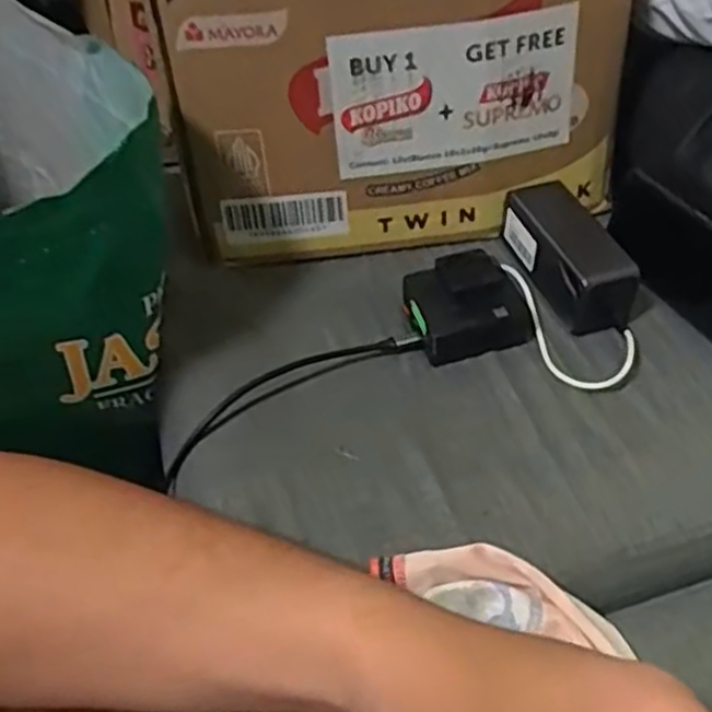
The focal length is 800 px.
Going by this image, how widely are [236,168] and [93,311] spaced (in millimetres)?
157

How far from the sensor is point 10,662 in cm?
30.9

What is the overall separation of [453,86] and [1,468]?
0.409 metres

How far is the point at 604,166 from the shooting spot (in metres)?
0.675

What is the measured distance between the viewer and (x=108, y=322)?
0.544m

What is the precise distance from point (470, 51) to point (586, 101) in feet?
0.393

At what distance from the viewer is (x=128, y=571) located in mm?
286

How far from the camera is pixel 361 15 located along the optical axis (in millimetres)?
533

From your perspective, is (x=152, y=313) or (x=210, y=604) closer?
(x=210, y=604)

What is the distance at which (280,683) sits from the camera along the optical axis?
0.264m

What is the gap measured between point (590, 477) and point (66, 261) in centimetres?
35.1

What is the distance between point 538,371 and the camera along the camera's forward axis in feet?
1.855

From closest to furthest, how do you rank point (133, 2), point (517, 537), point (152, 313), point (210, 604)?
point (210, 604) < point (517, 537) < point (152, 313) < point (133, 2)

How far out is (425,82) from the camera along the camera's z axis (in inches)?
22.62

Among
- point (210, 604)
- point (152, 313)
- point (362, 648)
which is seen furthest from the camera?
point (152, 313)

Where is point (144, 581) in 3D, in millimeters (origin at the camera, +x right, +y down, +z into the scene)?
(-73, 79, 283)

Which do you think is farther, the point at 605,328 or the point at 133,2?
the point at 133,2

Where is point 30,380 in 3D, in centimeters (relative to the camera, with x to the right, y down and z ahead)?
(-22.6, 1.7, 56.6)

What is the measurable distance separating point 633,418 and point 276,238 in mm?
309

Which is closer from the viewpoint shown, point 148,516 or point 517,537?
point 148,516

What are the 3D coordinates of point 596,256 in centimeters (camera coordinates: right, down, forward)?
(17.7, -7.3, 58.3)

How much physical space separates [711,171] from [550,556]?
0.978 ft

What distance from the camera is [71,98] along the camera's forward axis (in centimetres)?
59.1
